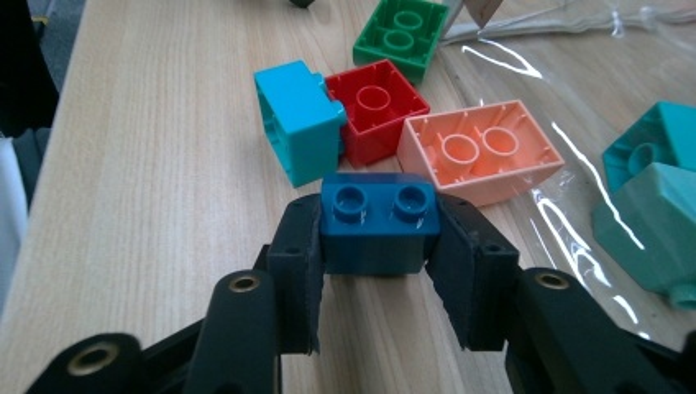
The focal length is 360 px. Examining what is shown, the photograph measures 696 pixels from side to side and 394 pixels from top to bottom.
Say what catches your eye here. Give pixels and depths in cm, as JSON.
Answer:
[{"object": "salmon brick", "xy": [480, 151], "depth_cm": 12.5}, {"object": "dark blue two-stud brick", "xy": [378, 222], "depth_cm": 8.7}, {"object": "cyan brick", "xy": [299, 123], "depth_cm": 11.3}, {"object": "green brick", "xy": [401, 32], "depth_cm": 15.5}, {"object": "red brick", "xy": [375, 107], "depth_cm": 14.0}]

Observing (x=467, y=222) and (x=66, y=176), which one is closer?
(x=467, y=222)

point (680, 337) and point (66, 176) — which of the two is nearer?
point (680, 337)

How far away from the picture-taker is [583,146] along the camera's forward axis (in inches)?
6.11

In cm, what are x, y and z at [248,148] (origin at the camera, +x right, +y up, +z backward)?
(-4.0, 2.0, -14.7)

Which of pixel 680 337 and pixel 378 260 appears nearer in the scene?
pixel 378 260

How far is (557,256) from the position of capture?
0.127 m

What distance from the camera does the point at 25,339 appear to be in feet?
0.349

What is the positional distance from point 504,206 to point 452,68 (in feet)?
0.261

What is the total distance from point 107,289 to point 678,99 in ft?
0.849

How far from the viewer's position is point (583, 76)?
0.180 meters

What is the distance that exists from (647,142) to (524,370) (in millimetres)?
114

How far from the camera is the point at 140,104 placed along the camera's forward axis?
157 millimetres

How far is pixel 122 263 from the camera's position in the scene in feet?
0.392

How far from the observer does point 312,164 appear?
0.425 ft

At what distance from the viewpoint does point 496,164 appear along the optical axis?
123mm

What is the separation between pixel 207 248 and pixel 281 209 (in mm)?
29

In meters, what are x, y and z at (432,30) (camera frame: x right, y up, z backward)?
(0.039, 0.077, -0.163)
